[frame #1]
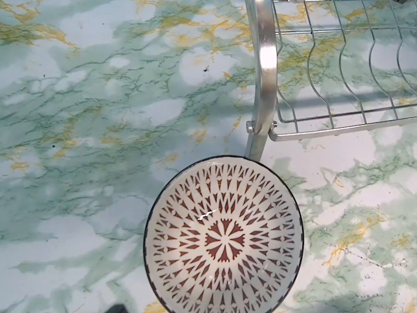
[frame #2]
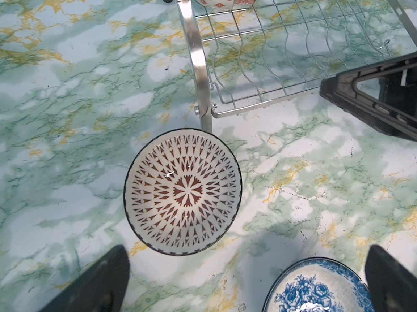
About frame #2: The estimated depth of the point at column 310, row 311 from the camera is 27.5 centimetres.
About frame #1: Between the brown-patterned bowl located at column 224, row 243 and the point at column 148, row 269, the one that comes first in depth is the point at column 148, row 269.
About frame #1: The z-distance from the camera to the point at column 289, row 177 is 31.2 centimetres.
